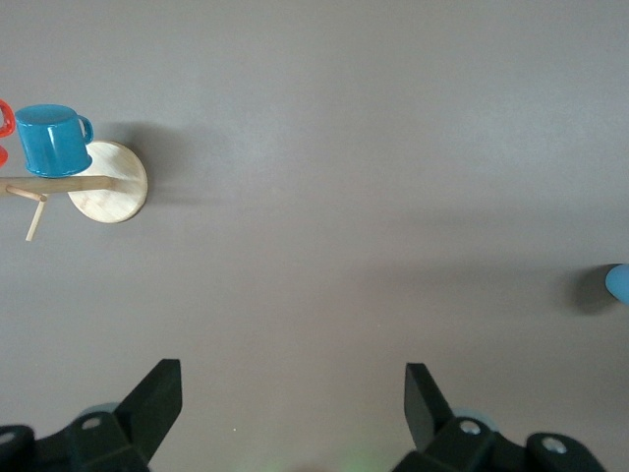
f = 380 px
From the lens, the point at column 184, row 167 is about 610mm away.
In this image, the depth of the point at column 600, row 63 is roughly 562mm.
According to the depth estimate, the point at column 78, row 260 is 643mm from the camera.
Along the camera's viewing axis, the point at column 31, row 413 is 697mm out.
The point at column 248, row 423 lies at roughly 686mm from the camera.
